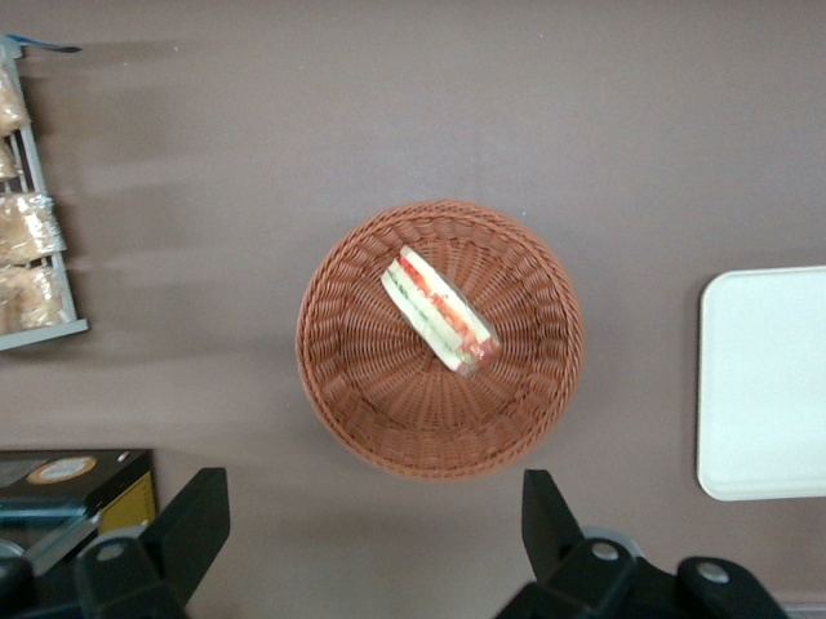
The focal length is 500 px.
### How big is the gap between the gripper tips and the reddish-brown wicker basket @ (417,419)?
Distance is 41.0 cm.

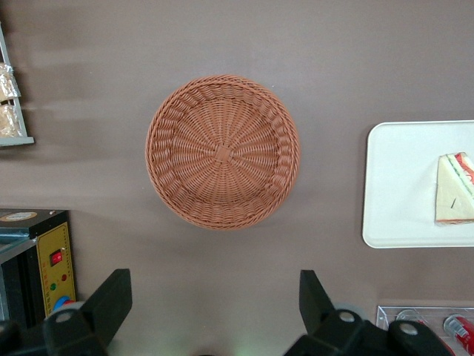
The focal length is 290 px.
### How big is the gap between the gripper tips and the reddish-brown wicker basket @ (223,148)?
Distance is 43.2 cm.

